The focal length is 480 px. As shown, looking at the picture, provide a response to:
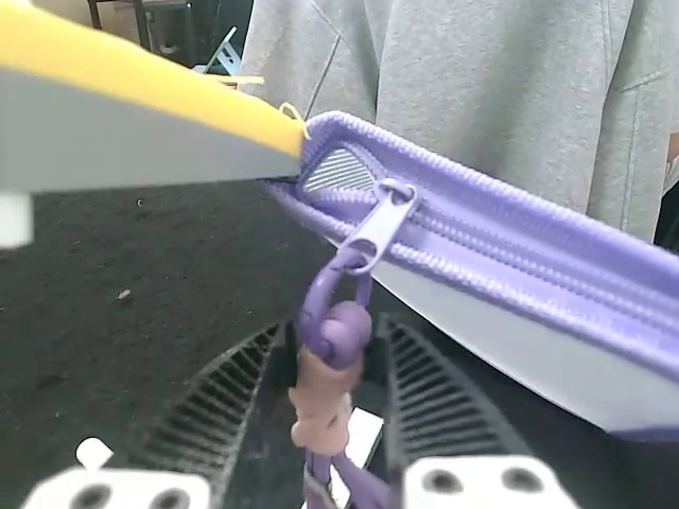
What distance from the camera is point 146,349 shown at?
11.75 inches

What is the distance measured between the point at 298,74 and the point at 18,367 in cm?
65.4

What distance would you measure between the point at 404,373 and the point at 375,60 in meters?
0.746

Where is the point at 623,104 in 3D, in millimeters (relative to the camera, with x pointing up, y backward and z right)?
(183, -584, 334)

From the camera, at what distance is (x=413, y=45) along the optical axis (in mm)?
679

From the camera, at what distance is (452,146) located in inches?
27.94

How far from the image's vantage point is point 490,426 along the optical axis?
0.088 m

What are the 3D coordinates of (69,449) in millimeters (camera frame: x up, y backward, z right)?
(-98, -243, -141)

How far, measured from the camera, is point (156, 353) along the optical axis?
296mm

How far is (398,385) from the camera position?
0.101 meters

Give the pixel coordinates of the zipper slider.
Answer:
[375, 227]

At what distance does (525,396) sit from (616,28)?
0.488 m

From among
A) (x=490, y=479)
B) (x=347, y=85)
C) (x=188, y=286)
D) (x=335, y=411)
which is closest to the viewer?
(x=490, y=479)

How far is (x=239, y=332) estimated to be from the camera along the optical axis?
1.024 feet

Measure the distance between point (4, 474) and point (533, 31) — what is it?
0.662 meters

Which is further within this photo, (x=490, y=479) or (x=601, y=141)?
(x=601, y=141)

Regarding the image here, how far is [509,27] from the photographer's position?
1.986 ft

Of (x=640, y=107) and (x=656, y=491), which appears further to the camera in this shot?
(x=640, y=107)
